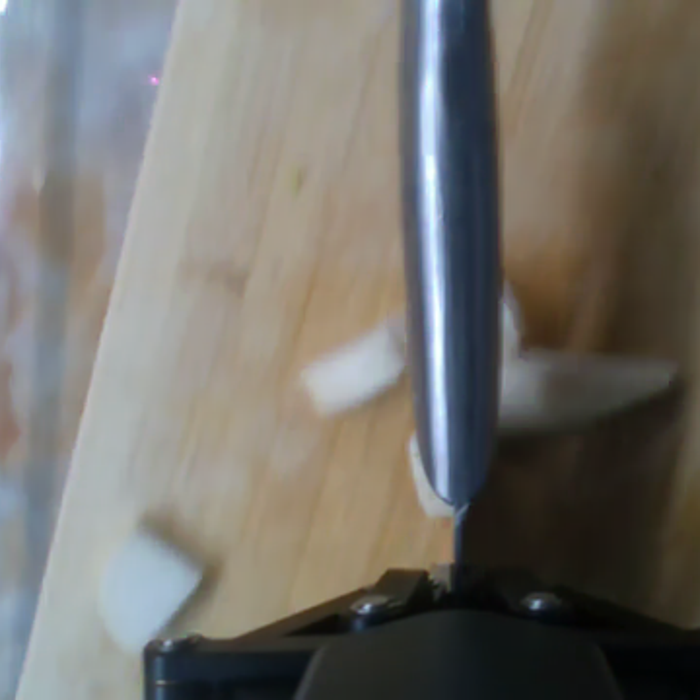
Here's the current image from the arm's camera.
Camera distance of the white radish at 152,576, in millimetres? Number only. 271
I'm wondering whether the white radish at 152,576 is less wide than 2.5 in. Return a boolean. True
